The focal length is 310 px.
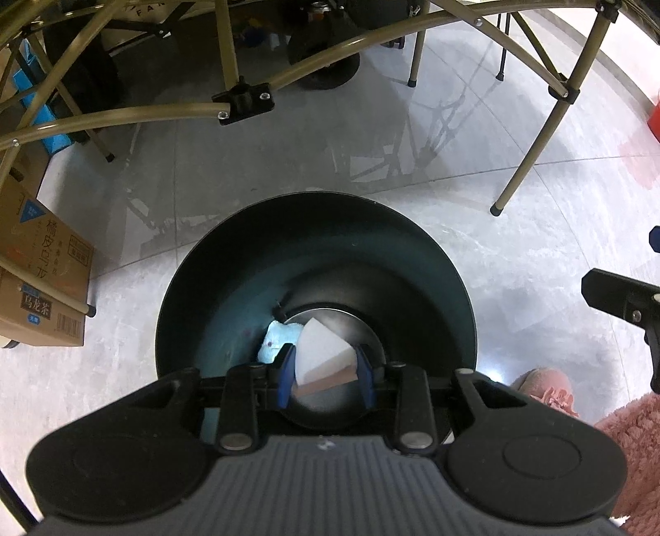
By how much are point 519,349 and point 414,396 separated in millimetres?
480

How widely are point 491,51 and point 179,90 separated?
110.1 centimetres

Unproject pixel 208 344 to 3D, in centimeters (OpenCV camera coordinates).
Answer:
(-10.4, 6.0, 25.3)

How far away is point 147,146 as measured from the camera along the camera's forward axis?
62.5cm

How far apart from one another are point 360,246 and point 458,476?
0.771ft

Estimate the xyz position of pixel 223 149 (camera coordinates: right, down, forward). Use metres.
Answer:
(-0.225, -0.276, 0.604)

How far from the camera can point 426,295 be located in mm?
244

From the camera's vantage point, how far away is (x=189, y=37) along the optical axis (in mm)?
817

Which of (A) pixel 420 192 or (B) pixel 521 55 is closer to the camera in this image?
(B) pixel 521 55

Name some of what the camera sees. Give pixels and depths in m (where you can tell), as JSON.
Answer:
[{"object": "pale blue crumpled scrap", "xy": [274, 341]}, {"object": "pink fuzzy slipper", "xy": [544, 386], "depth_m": 0.370}, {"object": "black round trash bin", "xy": [313, 198], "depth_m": 0.229}]

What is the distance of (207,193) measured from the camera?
56.2 centimetres

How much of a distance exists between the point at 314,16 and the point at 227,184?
53.6 cm

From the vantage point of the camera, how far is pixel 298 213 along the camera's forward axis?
24.2 cm

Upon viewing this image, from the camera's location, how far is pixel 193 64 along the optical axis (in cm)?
76.1

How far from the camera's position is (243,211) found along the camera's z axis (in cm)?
21.9

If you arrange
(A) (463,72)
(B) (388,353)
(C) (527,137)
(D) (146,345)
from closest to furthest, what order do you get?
(B) (388,353) → (D) (146,345) → (C) (527,137) → (A) (463,72)

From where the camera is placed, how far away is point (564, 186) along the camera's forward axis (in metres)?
0.566

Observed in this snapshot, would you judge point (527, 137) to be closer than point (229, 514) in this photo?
No
